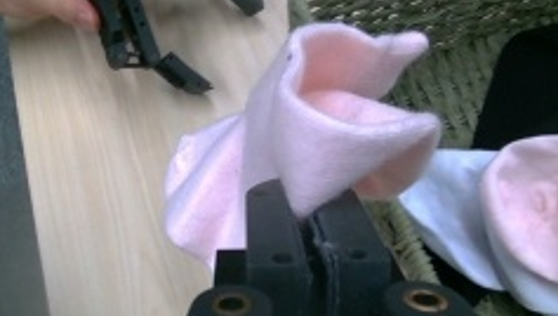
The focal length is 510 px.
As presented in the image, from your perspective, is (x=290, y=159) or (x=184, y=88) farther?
(x=184, y=88)

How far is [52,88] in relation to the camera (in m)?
0.400

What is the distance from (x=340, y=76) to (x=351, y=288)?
0.060 metres

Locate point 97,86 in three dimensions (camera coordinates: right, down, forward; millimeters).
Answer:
(-143, -56, 398)

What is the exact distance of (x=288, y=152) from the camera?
0.328ft

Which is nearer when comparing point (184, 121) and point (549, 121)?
point (549, 121)

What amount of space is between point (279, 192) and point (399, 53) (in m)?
0.042

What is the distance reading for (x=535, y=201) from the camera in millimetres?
283

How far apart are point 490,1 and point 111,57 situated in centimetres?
24.5

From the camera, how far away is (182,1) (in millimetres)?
428

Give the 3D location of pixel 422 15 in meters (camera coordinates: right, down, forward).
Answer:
(0.088, -0.088, 0.328)

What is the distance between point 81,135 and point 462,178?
0.881ft

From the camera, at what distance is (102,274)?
0.334 metres

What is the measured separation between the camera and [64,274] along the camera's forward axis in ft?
1.101

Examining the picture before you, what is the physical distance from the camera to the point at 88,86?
0.399 meters

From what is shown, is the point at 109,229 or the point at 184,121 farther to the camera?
the point at 184,121

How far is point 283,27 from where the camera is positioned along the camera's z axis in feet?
1.340

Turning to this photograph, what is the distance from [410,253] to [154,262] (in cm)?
18.9

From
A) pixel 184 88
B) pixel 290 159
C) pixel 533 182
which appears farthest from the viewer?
pixel 184 88

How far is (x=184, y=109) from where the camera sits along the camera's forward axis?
1.255 feet

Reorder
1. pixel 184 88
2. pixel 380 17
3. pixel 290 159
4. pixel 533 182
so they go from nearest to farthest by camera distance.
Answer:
1. pixel 290 159
2. pixel 533 182
3. pixel 380 17
4. pixel 184 88

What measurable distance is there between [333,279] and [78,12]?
0.317m

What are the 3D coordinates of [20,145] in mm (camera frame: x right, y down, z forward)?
(-594, -30, 1142)
